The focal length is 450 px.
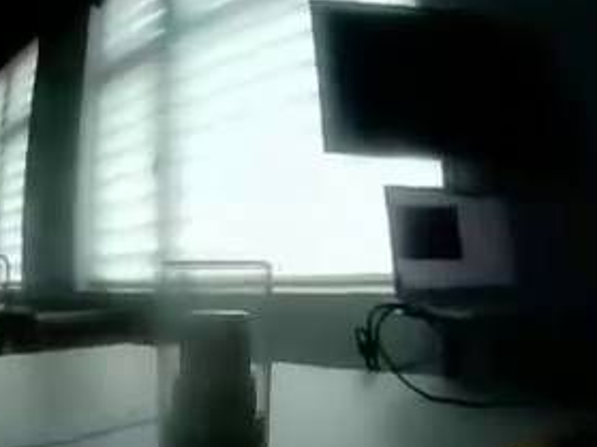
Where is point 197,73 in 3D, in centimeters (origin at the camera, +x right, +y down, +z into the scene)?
(-33.1, -53.7, 154.2)

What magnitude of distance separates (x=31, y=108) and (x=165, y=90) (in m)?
0.92

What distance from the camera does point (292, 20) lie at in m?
1.38

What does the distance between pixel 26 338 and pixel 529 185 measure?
5.702ft

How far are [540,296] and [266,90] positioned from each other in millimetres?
971

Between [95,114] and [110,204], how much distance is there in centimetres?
43.7

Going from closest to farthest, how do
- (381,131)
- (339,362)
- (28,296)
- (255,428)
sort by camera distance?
1. (255,428)
2. (381,131)
3. (339,362)
4. (28,296)

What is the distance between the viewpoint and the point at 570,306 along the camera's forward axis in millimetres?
890

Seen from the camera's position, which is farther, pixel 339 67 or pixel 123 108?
pixel 123 108

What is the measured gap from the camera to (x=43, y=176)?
1889mm

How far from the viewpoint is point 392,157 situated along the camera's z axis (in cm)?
86.3

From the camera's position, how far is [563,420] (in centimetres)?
46.2

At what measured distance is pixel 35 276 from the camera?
1.86 metres

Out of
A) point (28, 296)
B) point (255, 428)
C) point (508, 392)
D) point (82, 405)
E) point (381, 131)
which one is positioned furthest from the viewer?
point (28, 296)

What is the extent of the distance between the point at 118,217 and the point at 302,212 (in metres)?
0.79

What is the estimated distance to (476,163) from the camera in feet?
2.92

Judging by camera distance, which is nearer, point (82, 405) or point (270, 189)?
point (82, 405)

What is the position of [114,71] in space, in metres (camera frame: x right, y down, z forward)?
(-0.741, -0.672, 1.771)

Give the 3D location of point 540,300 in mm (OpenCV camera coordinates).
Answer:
(557, 146, 928)

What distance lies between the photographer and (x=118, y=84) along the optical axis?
174.7 cm

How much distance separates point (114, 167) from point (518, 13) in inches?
60.12

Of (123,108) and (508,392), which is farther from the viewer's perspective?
(123,108)

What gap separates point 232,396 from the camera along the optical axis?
86mm
